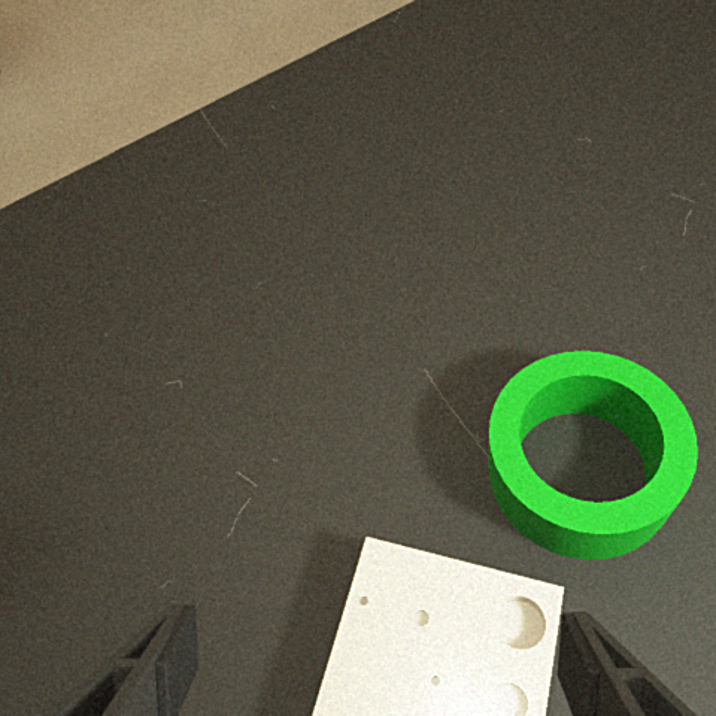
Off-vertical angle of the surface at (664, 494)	90 deg
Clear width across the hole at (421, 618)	0.008 m
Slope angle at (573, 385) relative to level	90 deg
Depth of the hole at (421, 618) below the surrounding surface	0.005 m
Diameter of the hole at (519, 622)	0.025 m
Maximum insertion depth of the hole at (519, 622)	0.012 m
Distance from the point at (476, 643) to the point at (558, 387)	0.150 m
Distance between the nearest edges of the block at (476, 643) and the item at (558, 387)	0.026 m
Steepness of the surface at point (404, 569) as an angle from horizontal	0 deg
